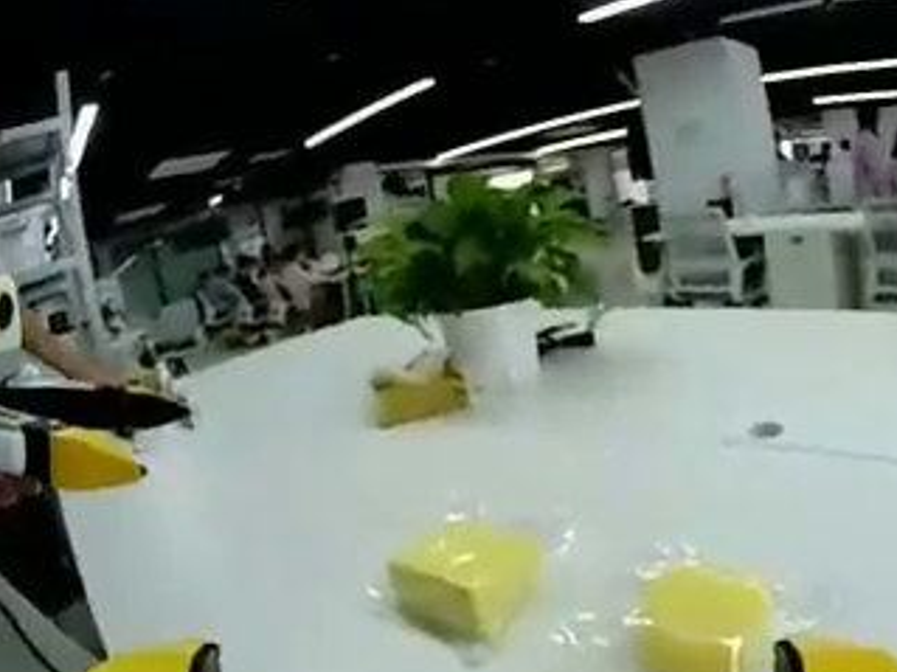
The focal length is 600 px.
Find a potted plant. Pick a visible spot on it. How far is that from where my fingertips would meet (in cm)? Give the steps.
Where the fingertips would meet: at (545, 632), depth ≈ 12.8 cm
Potted plant: at (482, 257), depth ≈ 80.0 cm
Ahead = object depth - fingertip depth = 80.0 - 12.8 = 67.2 cm
Right of the fingertips ≈ -3.0 cm
Down from the fingertips ≈ -23.7 cm
Total distance = √(ahead² + right² + down²) = √(67.2² + (-3.0)² + (-23.7)²) = 71.3 cm
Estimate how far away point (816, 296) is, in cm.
284.5
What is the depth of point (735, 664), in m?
0.268
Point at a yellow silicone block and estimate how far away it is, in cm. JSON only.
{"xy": [707, 617], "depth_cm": 28.8}
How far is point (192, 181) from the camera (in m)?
4.979
